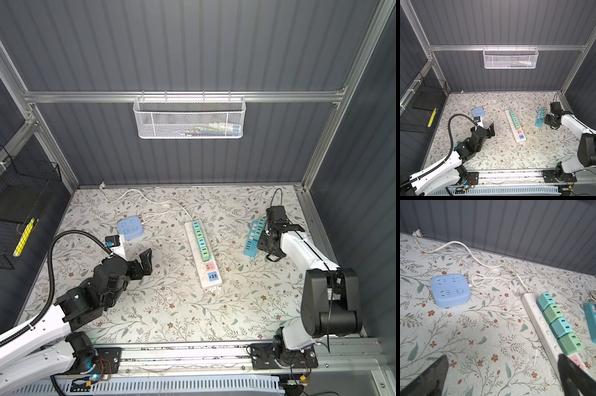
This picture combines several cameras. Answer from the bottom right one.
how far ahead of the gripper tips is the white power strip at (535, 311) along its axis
23.3 cm
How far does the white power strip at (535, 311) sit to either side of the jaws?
right: 10.9 cm
